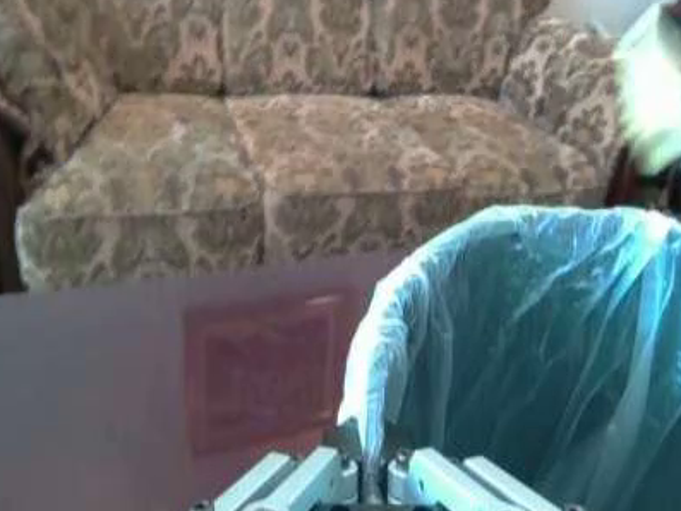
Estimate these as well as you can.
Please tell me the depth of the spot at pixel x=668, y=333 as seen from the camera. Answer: About 0.323 m.
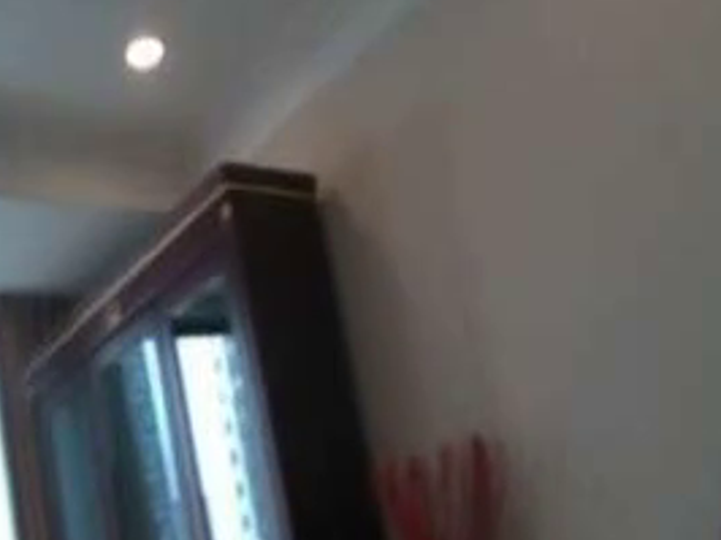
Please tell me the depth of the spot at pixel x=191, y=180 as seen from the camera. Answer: About 3.630 m.
